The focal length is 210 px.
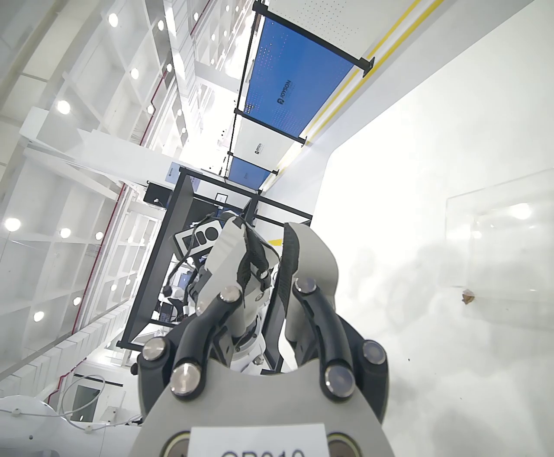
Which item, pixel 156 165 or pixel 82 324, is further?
pixel 82 324

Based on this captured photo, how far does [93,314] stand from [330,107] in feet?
18.85

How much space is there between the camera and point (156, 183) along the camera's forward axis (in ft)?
9.44

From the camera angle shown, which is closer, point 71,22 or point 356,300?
point 356,300

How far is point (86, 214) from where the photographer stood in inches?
145.16

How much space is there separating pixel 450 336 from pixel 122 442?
0.55m

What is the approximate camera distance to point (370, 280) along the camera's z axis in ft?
1.11

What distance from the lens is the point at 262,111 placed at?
3146 mm

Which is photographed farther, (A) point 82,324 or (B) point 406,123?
(A) point 82,324

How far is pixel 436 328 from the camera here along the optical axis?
0.22 metres

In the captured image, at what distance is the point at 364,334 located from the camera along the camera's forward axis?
1.028 ft

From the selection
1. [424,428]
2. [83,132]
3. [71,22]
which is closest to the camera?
[424,428]

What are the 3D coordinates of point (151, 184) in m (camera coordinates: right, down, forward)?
(-1.551, -0.600, 2.818)

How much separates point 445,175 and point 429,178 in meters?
0.02

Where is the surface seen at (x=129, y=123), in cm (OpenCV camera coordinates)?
(-268.5, -207.7, 400.5)

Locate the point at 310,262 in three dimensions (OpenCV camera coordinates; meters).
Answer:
(0.020, 0.016, 0.097)

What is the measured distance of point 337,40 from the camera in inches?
75.91

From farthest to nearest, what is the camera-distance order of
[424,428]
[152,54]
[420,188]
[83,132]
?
[152,54]
[83,132]
[420,188]
[424,428]

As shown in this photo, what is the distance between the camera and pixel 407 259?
11.09 inches

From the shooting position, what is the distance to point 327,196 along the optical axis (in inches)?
23.50

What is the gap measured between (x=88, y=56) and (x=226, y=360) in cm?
438.7

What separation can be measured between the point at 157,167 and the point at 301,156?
7.504 feet

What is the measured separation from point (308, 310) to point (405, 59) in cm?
240.7
